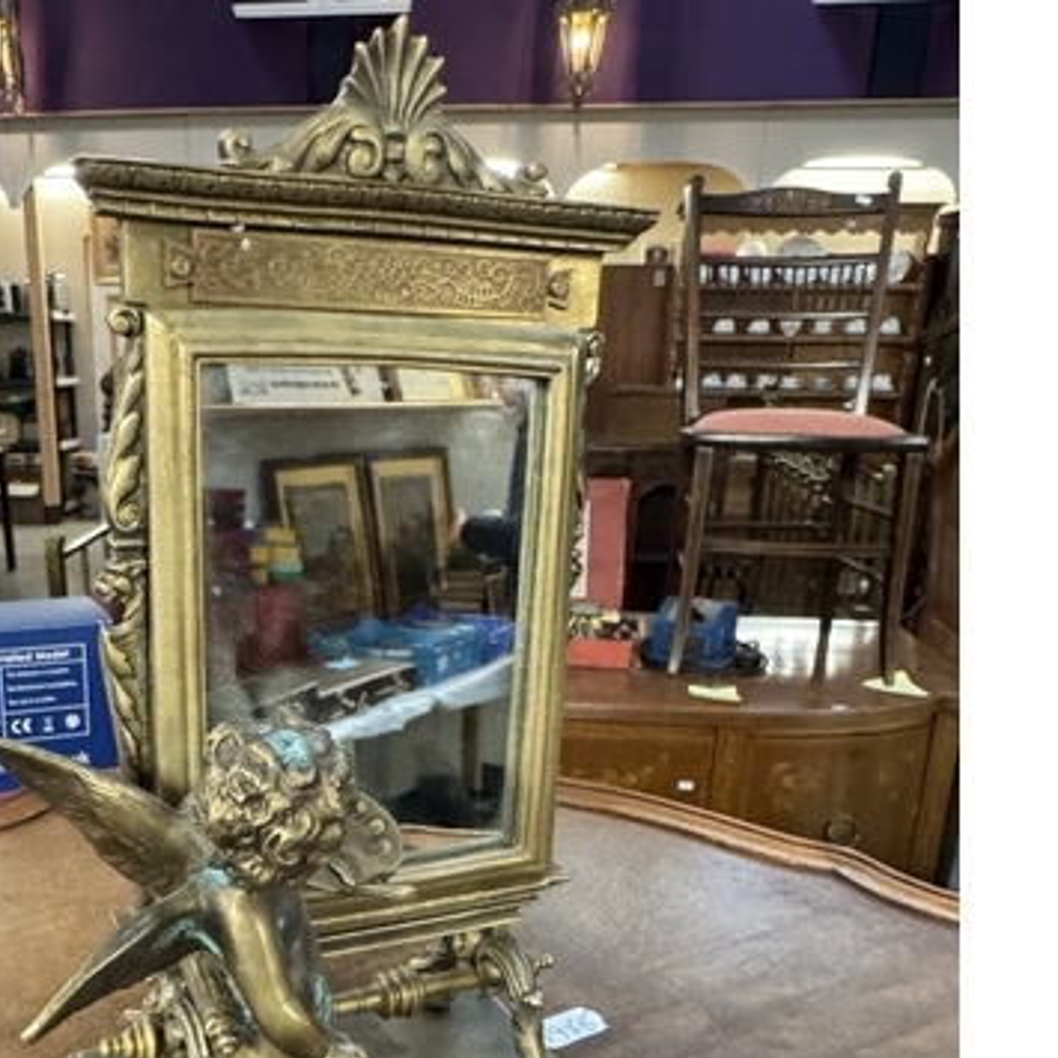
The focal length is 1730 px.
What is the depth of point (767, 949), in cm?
63.0
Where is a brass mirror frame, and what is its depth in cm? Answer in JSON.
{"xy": [353, 299], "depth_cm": 44.0}
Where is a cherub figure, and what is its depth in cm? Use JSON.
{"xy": [254, 940], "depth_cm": 40.6}
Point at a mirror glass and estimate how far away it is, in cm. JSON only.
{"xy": [371, 570], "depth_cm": 47.5}
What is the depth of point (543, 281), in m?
0.46
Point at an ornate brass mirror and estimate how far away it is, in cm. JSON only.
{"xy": [359, 630], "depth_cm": 47.7}
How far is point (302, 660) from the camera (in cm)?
47.2
